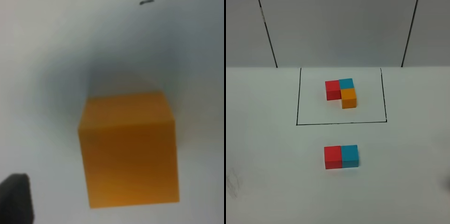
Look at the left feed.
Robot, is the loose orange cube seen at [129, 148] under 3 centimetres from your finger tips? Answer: Yep.
